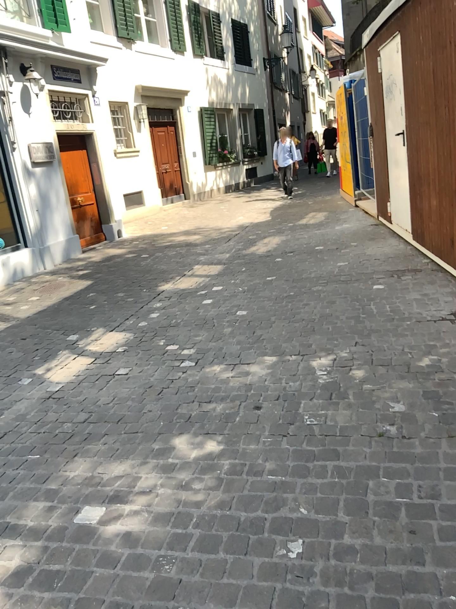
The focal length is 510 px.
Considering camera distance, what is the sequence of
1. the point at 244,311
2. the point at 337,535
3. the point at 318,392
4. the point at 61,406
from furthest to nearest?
the point at 244,311, the point at 61,406, the point at 318,392, the point at 337,535

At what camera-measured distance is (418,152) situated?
459cm

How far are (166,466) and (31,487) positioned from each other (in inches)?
25.1

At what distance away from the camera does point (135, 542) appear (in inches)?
74.6

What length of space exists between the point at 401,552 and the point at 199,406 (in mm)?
1419

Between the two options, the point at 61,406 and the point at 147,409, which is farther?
the point at 61,406

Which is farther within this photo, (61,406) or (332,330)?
(332,330)

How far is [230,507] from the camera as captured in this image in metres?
2.01

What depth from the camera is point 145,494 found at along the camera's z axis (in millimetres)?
2164

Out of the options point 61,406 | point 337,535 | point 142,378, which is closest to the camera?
point 337,535

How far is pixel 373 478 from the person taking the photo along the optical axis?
2.03 meters

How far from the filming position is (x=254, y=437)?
8.09ft

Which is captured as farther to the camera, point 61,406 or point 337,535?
point 61,406

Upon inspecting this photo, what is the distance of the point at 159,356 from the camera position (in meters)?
3.71

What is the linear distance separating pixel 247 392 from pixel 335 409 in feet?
1.82

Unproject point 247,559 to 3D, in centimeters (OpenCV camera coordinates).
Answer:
(6, 87, 173)

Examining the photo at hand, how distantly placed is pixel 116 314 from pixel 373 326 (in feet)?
8.12

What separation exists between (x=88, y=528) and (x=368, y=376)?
65.8 inches

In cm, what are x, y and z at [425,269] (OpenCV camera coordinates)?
(185, -32, 481)

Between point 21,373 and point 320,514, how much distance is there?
8.71ft

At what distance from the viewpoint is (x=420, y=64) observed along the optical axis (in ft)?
13.8

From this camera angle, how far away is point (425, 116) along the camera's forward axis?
4.23m

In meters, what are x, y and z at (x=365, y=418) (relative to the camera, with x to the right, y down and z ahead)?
(0.66, 0.56, 2.46)
